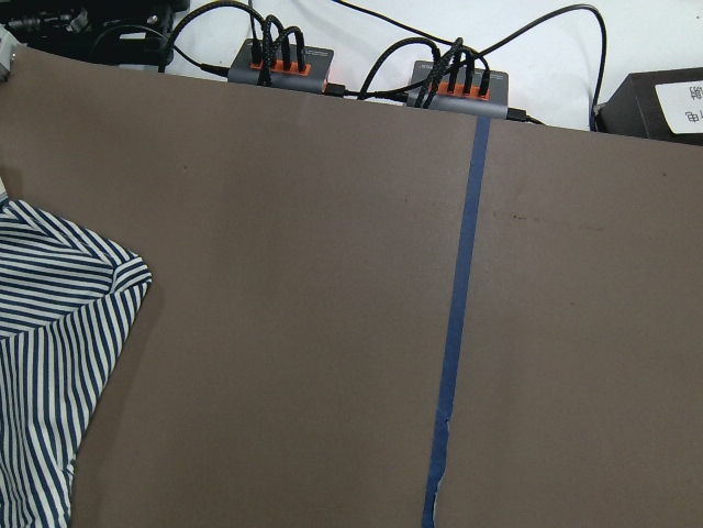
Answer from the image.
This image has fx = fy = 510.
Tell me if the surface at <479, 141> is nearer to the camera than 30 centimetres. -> no
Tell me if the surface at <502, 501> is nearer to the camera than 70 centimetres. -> yes
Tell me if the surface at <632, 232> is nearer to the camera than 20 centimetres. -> no
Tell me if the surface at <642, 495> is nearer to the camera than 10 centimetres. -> no
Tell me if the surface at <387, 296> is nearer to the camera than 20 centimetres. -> no
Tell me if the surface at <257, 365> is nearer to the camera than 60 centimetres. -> yes
